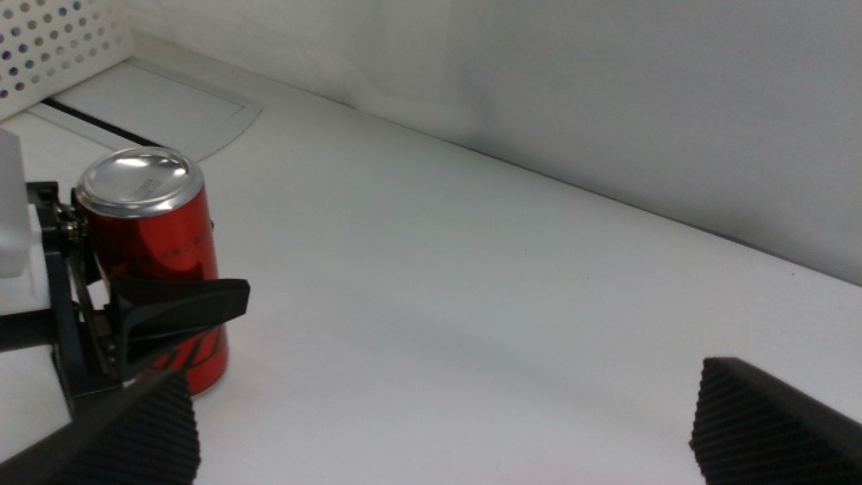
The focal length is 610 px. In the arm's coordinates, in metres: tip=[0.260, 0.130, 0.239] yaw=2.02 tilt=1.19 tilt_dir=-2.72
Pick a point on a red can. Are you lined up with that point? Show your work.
Red can: at (142, 193)
Where the gripper would land if it went straight down: below the picture
Offset right in the picture: about -0.137 m
Offset up in the picture: about 0.161 m
Picture right, in the arm's axes = (cos(yaw), sin(yaw)) = (cos(2.02), sin(2.02)) = (-0.434, 0.901)
Picture up, in the arm's axes = (-sin(yaw), cos(yaw)) = (-0.901, -0.434)
Move = offset right * picture right + offset up * picture up = -0.137 * (-0.434, 0.901) + 0.161 * (-0.901, -0.434) = (-0.086, -0.193) m
Target = tip + move = (0.260, 0.130) + (-0.086, -0.193) = (0.174, -0.063) m
Length of the move = sqrt((-0.086)^2 + (-0.193)^2) = 0.211 m
Lined up (within 0.02 m)? 0.211 >= 0.02, so no
